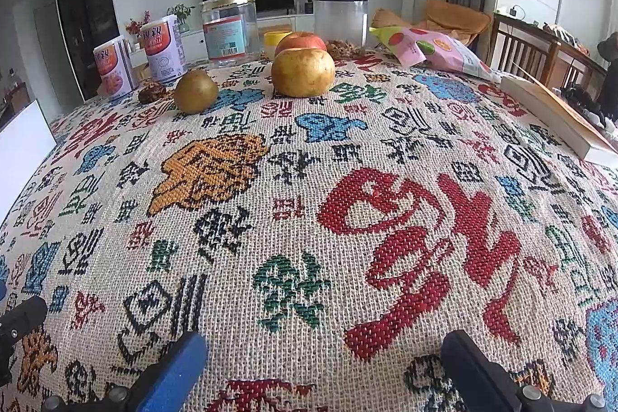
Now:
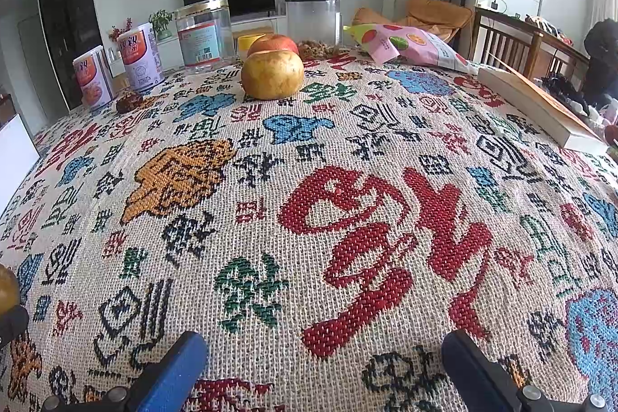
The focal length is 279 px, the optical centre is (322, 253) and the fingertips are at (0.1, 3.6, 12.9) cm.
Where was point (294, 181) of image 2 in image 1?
[331, 180]
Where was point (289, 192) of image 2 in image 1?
[327, 191]
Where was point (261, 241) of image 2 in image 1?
[301, 239]
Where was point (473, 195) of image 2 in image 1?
[502, 204]
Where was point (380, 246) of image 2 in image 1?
[419, 250]
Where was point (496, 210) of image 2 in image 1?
[524, 220]
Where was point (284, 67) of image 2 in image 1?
[317, 65]
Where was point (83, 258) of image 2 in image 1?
[105, 248]
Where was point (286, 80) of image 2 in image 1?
[318, 78]
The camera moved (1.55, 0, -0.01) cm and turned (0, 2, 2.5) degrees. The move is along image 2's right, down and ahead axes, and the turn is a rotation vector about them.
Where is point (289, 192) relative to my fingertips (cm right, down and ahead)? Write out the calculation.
Match in image 1: (327, 191)
Lens distortion: small
With the camera's turn undone = (327, 191) rotated by (0, -2, -2.5) degrees = (315, 191)
Disparity in x = 315 - 289 = 26 px
Pixels from centre = 315 - 322 = -7 px
Depth = (focal length * move right - pixels from centre * move ahead) / disparity = (279 * 1.55 - (-7) * (-0.01)) / 26 = (432.45 - 0.07) / 26 = 432.38 / 26 = 16.6 cm
Right of the camera = (x - centre x) * depth / focal length = (289 - 322) * 16.6 / 279 = -2.0 cm
Down from the camera = (y - centre y) * depth / focal length = (192 - 253) * 16.6 / 279 = -3.6 cm
Offset = (right, down, depth) - fingertips = (-2.0, -3.6, 16.6) - (0.1, 3.6, 12.9) = (-2.1, -7.2, 3.7) cm
Between the fingers? no
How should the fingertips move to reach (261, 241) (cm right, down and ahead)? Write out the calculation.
Match in image 1: (301, 239)
Lens distortion: small
With the camera's turn undone = (301, 239) rotated by (0, -2, -2.5) degrees = (291, 240)
Disparity in x = 291 - 261 = 30 px
Pixels from centre = 291 - 322 = -31 px
Depth = (focal length * move right - pixels from centre * move ahead) / disparity = (279 * 1.55 - (-31) * (-0.01)) / 30 = (432.45 - 0.31) / 30 = 432.14 / 30 = 14.4 cm
Right of the camera = (x - centre x) * depth / focal length = (261 - 322) * 14.4 / 279 = -3.1 cm
Down from the camera = (y - centre y) * depth / focal length = (241 - 253) * 14.4 / 279 = -0.6 cm
Offset = (right, down, depth) - fingertips = (-3.1, -0.6, 14.4) - (0.1, 3.6, 12.9) = (-3.2, -4.2, 1.5) cm
Between the fingers? no
